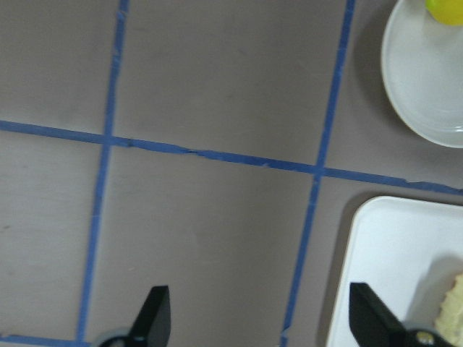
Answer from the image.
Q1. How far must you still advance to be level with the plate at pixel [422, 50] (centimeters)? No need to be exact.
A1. 23 centimeters

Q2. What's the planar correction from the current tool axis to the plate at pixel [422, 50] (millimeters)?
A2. right: 198 millimeters, up: 170 millimeters

